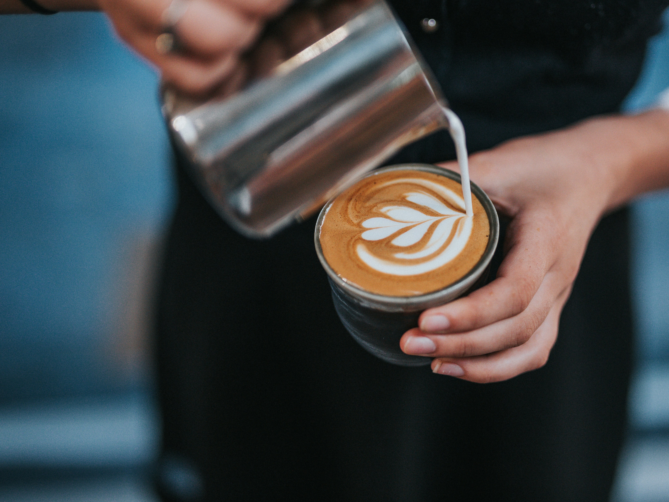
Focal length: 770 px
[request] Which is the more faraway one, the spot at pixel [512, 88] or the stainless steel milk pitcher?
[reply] the spot at pixel [512, 88]
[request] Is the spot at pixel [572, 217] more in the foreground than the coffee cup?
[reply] no
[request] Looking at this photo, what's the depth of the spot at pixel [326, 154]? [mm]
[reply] 320 millimetres
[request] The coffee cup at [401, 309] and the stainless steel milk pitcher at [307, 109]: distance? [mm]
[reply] 104 millimetres
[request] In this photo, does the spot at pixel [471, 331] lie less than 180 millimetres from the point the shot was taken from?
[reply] no
